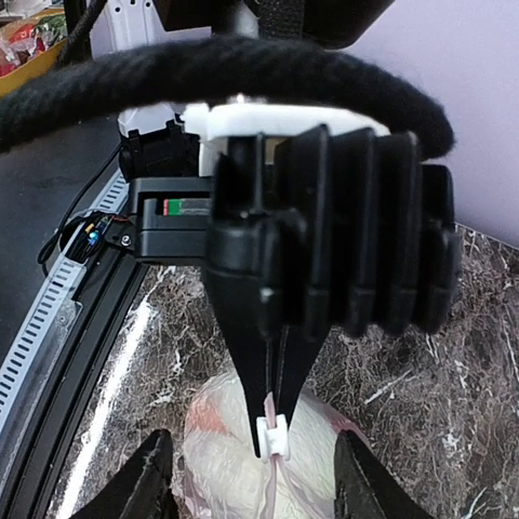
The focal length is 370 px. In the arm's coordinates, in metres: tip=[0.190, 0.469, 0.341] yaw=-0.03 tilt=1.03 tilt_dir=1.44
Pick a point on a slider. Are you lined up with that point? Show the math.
Slider: pixel (274, 436)
Where the gripper would land if it went straight down: (208, 467)
Error right in the image ≈ 0.012 m
Error up in the image ≈ 0.006 m
Image right, in the arm's axes = (cos(yaw), sin(yaw)) = (cos(-0.03), sin(-0.03)) = (1.000, -0.030)
Image up, in the arm's axes = (-sin(yaw), cos(yaw)) = (0.030, 1.000)
Move = error right × image right + error up × image up = 0.012 × (1.000, -0.030) + 0.006 × (0.030, 1.000) = (0.012, 0.006) m
Target = tip + move = (0.190, 0.469) + (0.012, 0.006) = (0.202, 0.475) m
Length of the move = √(0.012² + 0.006²) = 0.013 m
Lined up (within 0.02 m)? 0.013 < 0.02, so yes
